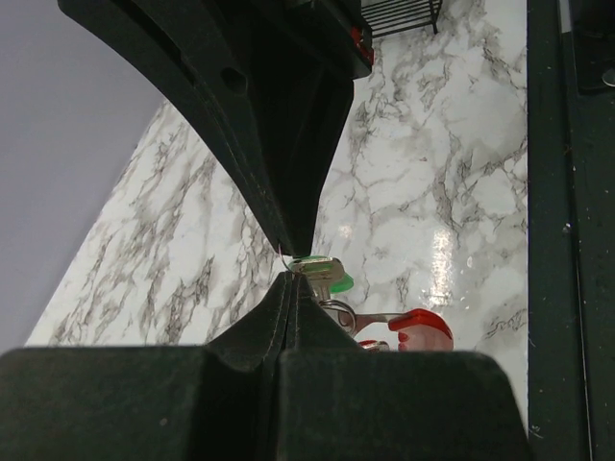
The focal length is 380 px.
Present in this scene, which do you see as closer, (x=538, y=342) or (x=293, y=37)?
(x=293, y=37)

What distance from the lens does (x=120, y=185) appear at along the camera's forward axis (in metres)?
0.728

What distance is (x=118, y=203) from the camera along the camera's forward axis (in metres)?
0.699

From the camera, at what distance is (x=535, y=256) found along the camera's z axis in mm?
343

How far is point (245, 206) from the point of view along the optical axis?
54.3 cm

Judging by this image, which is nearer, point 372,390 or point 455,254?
point 372,390

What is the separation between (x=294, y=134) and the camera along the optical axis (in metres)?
0.149

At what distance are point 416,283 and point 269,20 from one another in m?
0.305

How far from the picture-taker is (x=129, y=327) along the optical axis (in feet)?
1.703

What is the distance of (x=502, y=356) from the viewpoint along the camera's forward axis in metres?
0.312

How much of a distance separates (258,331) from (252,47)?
0.086m

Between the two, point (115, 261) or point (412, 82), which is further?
point (115, 261)

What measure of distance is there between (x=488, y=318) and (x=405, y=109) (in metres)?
0.299

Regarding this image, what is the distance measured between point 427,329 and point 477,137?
1.082 feet

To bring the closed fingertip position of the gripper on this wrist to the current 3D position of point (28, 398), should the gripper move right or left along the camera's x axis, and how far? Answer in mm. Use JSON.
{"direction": "left", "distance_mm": 17}

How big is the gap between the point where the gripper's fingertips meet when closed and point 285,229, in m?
0.023

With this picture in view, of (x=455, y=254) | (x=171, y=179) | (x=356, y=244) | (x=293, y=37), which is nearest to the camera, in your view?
(x=293, y=37)

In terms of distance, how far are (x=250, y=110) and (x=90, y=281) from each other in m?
0.605

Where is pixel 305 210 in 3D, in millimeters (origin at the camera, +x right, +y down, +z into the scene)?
(-2, -11, 163)

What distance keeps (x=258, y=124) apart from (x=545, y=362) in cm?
30.1

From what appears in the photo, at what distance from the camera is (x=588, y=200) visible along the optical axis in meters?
0.346

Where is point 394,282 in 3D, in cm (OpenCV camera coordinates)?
(8.6, 4.9, 38.6)

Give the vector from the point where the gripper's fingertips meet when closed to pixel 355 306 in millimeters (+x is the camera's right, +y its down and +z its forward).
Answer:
(53, 56, 242)

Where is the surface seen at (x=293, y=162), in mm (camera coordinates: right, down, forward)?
(-7, -29, 152)

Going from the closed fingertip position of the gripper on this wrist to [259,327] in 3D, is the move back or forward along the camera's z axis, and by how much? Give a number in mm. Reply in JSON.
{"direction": "back", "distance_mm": 58}

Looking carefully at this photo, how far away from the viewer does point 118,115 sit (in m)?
0.757

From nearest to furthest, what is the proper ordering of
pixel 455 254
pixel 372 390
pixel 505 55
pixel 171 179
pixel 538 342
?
pixel 372 390 → pixel 538 342 → pixel 455 254 → pixel 505 55 → pixel 171 179
